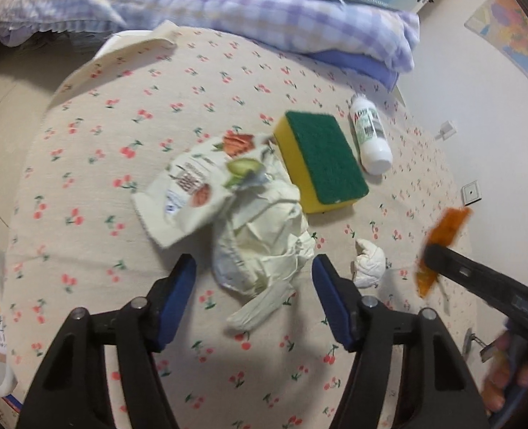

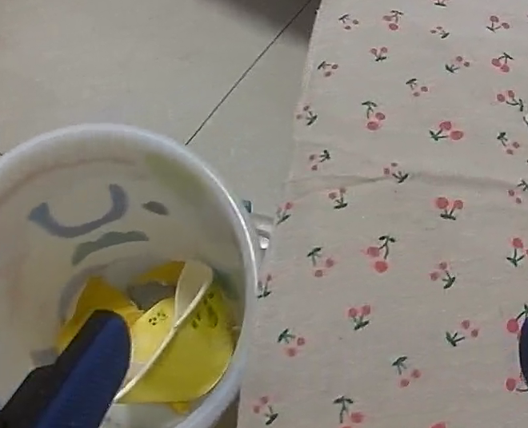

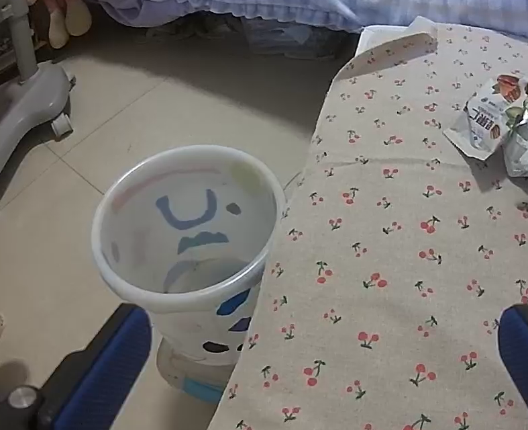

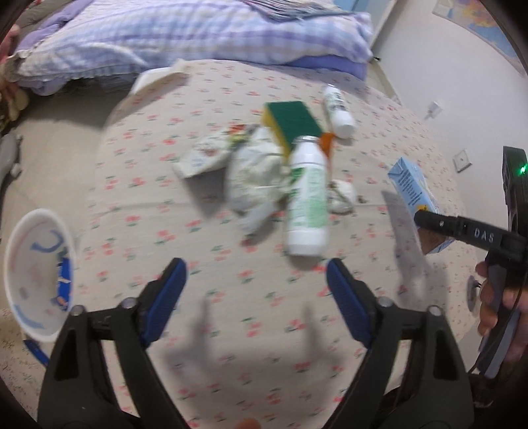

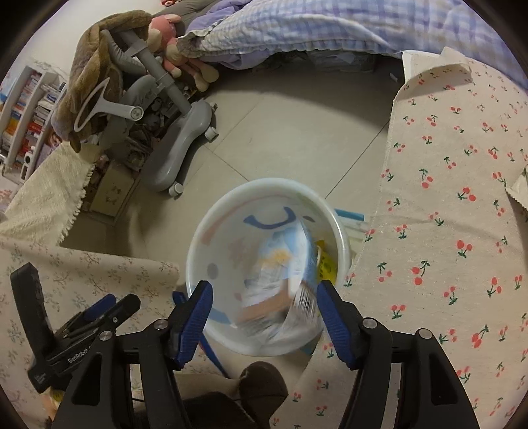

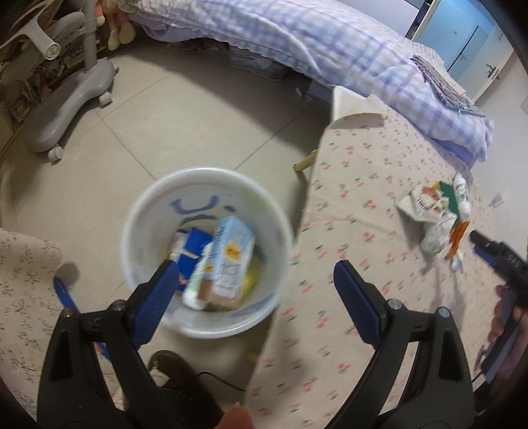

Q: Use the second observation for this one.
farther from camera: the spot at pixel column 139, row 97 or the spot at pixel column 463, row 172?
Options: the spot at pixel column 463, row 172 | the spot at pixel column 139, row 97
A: the spot at pixel column 139, row 97
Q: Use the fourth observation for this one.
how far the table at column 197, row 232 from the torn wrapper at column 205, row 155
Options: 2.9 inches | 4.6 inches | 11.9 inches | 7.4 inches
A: 2.9 inches
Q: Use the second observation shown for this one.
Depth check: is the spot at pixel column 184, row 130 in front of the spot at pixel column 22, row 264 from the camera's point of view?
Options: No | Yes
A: No
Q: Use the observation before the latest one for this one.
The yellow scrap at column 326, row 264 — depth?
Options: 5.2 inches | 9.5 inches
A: 9.5 inches
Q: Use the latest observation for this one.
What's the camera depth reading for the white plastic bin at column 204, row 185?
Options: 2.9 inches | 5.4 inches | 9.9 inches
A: 9.9 inches
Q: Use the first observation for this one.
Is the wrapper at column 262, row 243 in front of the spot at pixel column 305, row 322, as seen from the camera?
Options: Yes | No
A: Yes
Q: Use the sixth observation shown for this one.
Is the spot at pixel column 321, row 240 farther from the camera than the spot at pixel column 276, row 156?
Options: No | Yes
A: No
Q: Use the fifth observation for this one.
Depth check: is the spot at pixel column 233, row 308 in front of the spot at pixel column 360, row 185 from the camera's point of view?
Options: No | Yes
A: Yes
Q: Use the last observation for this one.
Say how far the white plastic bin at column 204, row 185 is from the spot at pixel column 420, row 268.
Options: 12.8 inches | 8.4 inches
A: 12.8 inches
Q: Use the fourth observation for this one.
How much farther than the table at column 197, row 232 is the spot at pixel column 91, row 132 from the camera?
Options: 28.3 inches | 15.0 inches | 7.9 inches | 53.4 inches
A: 15.0 inches
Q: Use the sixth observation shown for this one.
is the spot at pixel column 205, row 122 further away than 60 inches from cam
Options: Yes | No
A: No
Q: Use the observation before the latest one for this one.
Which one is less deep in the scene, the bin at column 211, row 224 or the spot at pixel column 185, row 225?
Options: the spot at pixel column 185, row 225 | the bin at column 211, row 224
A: the bin at column 211, row 224
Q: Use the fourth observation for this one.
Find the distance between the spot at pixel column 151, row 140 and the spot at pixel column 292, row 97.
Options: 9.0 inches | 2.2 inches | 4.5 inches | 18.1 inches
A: 9.0 inches
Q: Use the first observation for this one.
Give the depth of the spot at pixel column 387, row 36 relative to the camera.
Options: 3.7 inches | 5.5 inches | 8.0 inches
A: 8.0 inches
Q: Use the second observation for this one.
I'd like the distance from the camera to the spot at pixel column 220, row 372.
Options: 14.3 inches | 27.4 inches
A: 14.3 inches
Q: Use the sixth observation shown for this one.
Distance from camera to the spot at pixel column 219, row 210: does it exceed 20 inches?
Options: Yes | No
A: No
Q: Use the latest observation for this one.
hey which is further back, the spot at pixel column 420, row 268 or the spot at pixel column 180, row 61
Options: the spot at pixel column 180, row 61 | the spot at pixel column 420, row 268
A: the spot at pixel column 180, row 61
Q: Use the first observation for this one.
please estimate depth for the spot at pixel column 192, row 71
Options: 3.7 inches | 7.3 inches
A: 7.3 inches
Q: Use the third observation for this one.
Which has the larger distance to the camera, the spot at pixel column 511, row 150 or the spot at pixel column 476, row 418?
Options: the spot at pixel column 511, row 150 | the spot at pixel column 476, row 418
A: the spot at pixel column 511, row 150
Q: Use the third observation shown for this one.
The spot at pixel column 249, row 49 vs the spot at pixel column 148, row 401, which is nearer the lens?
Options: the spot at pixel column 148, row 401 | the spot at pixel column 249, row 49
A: the spot at pixel column 148, row 401
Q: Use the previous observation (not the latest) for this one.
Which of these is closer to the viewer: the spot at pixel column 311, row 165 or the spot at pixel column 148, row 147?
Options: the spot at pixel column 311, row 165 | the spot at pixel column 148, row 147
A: the spot at pixel column 311, row 165
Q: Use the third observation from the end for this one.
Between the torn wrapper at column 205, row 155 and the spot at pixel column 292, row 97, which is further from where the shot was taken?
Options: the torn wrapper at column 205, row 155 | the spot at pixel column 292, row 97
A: the spot at pixel column 292, row 97
